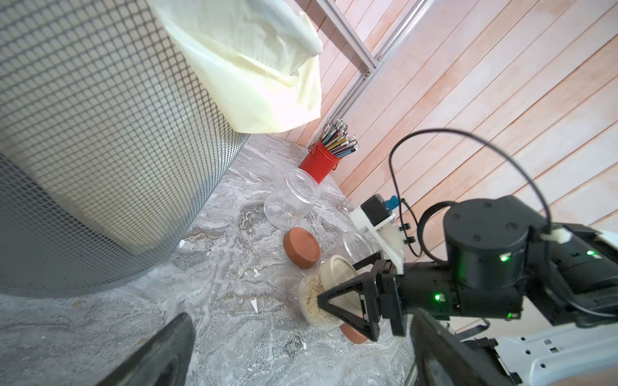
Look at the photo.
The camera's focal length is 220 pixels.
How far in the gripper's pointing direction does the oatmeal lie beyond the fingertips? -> 13.4 centimetres
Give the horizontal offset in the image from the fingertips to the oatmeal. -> 2.0 centimetres right
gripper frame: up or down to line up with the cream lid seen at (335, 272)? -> down
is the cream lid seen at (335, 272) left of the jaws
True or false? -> false
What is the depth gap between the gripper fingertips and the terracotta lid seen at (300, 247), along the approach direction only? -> 26.9 centimetres
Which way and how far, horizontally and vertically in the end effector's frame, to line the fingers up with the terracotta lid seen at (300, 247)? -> 0.5 centimetres left, then 18.2 centimetres down
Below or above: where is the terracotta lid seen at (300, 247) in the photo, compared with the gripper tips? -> above
